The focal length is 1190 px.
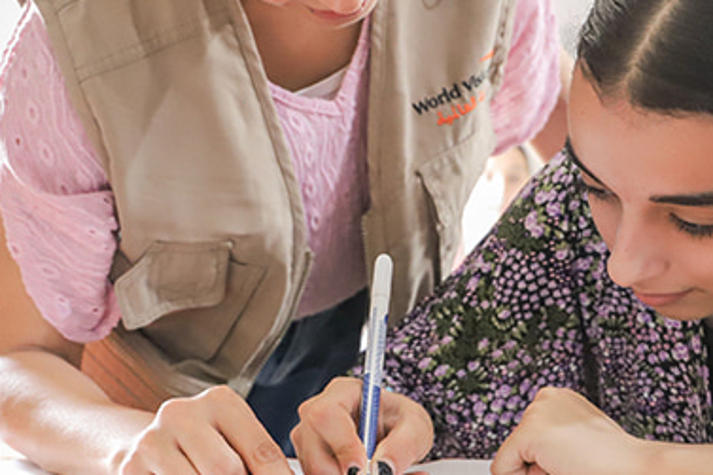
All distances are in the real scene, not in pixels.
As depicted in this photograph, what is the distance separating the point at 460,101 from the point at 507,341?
0.26 metres

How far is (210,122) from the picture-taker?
110 cm

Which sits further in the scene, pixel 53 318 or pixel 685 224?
pixel 53 318

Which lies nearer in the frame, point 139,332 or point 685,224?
point 685,224

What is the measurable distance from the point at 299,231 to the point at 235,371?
6.7 inches

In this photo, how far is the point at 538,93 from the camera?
140cm

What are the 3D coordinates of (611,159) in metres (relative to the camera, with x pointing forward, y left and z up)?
(0.92, -0.20, 0.06)

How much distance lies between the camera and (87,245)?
111 cm

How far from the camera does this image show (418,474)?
0.92 m

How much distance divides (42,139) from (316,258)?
0.32 metres

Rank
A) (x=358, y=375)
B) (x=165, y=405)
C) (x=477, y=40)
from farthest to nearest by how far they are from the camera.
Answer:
(x=477, y=40)
(x=358, y=375)
(x=165, y=405)

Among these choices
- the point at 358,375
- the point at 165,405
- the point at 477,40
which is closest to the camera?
the point at 165,405

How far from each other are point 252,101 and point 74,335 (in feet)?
0.95

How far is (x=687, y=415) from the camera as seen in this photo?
42.6 inches

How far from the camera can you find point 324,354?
1.34 metres

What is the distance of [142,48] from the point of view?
1.08 meters

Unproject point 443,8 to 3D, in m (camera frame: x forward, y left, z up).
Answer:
(1.22, -0.09, 0.23)

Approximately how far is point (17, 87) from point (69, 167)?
0.08m

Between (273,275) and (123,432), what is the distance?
274mm

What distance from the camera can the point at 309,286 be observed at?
1.26 metres

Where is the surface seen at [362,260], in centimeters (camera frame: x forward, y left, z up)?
(128, -1, -2)

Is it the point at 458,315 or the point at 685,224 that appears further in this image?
the point at 458,315

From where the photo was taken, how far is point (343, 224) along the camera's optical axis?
1246 mm
